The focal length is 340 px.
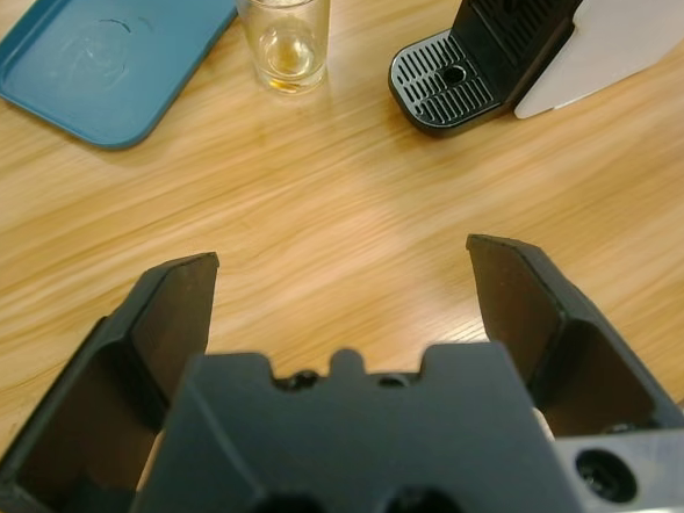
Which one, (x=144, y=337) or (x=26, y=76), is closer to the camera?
(x=144, y=337)

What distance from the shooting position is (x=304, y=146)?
311 millimetres

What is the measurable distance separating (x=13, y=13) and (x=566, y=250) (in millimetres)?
560

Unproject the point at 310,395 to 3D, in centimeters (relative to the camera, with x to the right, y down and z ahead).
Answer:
(-0.5, 2.1, 5.0)

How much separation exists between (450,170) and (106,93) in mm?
310

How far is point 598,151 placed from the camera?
324mm

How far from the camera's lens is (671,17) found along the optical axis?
0.842 ft

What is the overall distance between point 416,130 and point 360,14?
0.133m

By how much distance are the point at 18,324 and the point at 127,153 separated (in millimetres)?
161

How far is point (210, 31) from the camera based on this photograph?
0.330 meters

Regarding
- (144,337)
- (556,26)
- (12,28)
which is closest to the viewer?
(144,337)

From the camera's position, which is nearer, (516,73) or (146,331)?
(146,331)

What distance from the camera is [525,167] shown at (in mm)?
316

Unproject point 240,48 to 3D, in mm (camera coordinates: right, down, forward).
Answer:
(-94, -194, 333)

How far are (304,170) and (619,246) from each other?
0.283 metres

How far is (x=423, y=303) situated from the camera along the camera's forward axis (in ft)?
0.923

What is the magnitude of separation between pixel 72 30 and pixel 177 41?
0.325 ft

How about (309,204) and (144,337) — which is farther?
(309,204)

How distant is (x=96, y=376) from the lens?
6.7cm

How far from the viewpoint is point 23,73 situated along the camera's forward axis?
309 mm

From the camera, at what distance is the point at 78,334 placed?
0.261 meters

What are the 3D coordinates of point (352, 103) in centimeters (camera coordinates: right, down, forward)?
(1.0, -13.9, 32.4)

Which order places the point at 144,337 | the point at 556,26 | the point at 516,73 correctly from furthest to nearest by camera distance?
the point at 516,73
the point at 556,26
the point at 144,337
